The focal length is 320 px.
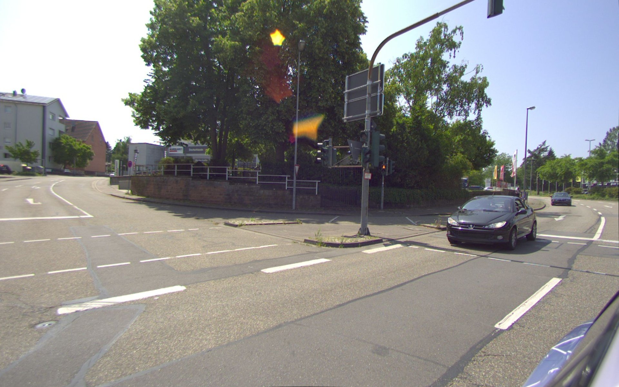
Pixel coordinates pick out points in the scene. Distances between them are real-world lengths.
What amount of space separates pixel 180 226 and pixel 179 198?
40.7 ft

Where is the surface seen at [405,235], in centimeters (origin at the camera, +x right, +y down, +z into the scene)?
(326, 143, 1046)

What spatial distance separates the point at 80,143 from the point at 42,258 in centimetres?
8862

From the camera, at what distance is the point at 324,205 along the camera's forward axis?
21.1m

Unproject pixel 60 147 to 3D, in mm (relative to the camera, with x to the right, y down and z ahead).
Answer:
(-49075, -8071, 64004)

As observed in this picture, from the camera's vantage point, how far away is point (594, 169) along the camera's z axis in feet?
178

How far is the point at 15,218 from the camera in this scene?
12.3 metres

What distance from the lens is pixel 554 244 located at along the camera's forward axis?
8870mm

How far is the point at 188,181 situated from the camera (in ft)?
75.0

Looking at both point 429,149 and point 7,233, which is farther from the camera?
point 429,149

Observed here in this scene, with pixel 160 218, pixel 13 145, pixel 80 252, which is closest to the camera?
pixel 80 252

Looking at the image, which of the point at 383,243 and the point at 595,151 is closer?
the point at 383,243

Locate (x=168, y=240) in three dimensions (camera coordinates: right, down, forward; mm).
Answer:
(-3814, 1349, 8940)

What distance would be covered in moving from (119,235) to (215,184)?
1252 cm

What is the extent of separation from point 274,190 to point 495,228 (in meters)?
14.5

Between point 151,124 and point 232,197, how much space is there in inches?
486

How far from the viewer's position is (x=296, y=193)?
20572 mm

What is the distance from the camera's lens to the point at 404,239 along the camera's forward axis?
9.80 metres

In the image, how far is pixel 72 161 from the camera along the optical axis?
65126 millimetres

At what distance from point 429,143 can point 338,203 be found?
7776 millimetres

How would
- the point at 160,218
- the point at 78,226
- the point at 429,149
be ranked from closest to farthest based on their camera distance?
the point at 78,226
the point at 160,218
the point at 429,149

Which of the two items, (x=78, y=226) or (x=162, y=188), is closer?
(x=78, y=226)

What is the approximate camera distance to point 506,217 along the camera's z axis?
831cm
